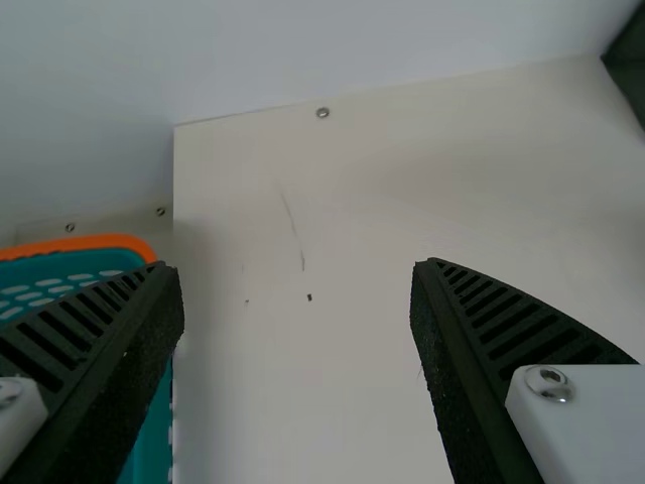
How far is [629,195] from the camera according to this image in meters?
0.370

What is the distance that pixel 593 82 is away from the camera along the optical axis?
422mm

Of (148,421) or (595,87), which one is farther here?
(595,87)

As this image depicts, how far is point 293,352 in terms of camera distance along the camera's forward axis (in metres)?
0.343

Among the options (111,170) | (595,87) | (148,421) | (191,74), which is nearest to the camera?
(148,421)

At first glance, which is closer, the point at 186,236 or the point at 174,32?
the point at 174,32

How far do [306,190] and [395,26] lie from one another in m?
0.178

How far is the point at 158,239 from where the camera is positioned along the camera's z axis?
1.812 feet

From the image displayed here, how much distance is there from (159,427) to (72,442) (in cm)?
27.0

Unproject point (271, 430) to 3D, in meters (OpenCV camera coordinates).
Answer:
(-0.042, 0.159, 0.321)

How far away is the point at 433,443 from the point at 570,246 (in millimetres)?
213

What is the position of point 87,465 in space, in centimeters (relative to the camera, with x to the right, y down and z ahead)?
(-4.1, 4.0, 6.8)

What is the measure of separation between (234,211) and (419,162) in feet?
0.643

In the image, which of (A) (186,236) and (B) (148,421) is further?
(A) (186,236)

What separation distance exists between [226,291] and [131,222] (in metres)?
0.283

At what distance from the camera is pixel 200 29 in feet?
1.146

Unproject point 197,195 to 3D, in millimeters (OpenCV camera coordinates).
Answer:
(-131, -43, 412)

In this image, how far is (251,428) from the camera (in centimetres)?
32.3

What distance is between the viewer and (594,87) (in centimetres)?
41.9

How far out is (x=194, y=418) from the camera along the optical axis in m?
0.329

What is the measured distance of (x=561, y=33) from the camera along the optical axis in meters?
0.407

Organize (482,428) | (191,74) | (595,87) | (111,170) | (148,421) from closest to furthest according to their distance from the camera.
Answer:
(482,428) → (148,421) → (191,74) → (595,87) → (111,170)

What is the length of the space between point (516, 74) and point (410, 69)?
0.122 meters
